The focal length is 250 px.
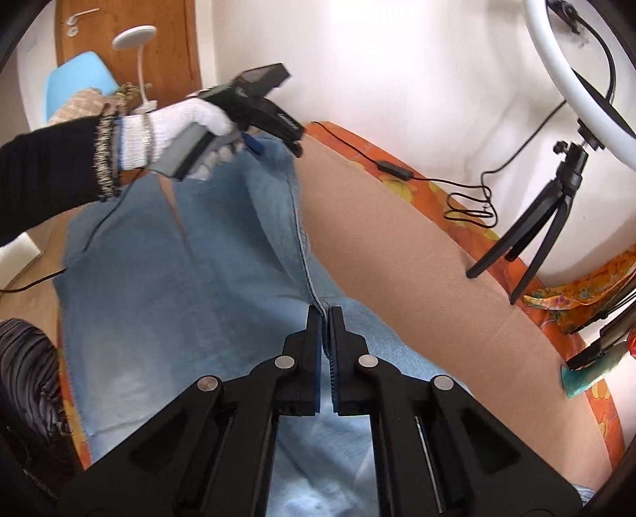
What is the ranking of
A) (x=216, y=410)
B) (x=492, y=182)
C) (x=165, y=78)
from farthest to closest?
(x=165, y=78) > (x=492, y=182) > (x=216, y=410)

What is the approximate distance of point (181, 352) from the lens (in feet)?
0.62

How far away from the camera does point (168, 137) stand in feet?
0.66

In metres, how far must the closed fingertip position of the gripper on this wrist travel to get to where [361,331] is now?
0.06

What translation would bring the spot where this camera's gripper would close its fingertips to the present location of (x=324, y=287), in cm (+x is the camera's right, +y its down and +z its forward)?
(0.3, -0.7, 5.9)

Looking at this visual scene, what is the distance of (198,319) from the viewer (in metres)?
0.21

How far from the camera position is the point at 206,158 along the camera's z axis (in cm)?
25.3

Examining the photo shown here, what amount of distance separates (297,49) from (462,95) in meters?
0.49

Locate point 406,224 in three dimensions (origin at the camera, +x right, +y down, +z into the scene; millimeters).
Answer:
(118, -35, 316)

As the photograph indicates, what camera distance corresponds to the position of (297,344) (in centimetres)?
8.9

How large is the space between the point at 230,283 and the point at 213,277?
2.2 cm

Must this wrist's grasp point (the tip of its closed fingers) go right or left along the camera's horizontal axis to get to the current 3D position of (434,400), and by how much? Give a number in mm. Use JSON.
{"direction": "right", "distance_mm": 33}

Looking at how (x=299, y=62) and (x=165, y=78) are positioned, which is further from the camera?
(x=165, y=78)

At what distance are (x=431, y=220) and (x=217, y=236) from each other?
0.947 feet

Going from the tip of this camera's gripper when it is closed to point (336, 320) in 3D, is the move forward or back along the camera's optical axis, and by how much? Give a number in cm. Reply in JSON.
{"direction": "back", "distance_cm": 2.5}

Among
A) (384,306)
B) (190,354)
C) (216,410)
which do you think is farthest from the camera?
(384,306)

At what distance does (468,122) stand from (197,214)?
41.5 cm

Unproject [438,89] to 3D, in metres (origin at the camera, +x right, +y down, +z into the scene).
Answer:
(0.187, -0.253, 0.290)

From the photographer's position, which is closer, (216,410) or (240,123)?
(216,410)

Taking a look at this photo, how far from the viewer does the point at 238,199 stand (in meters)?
0.32

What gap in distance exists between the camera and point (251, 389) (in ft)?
0.20

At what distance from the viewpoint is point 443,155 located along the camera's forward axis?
35.1 cm

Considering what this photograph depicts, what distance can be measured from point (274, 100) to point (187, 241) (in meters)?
0.70

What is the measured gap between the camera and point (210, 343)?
0.654ft

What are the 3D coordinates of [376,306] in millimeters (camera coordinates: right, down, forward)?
(57, 57, 238)

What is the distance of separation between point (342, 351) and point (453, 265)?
249 millimetres

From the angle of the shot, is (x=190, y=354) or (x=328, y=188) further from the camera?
(x=328, y=188)
